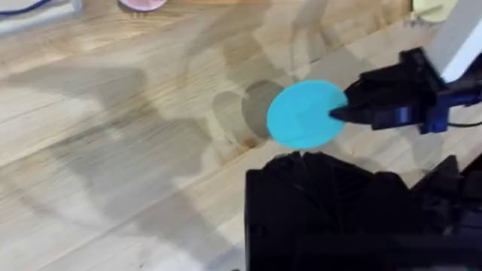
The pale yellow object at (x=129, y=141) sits 38.8 cm from the camera.
